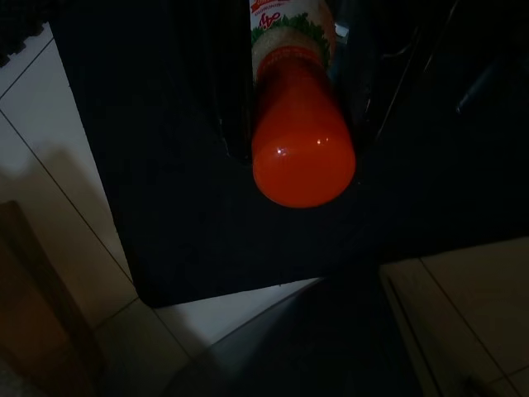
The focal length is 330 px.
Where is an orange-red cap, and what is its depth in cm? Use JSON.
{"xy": [302, 146], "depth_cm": 7.0}
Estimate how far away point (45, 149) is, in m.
0.759
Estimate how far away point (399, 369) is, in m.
0.291
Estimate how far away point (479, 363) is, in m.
0.629
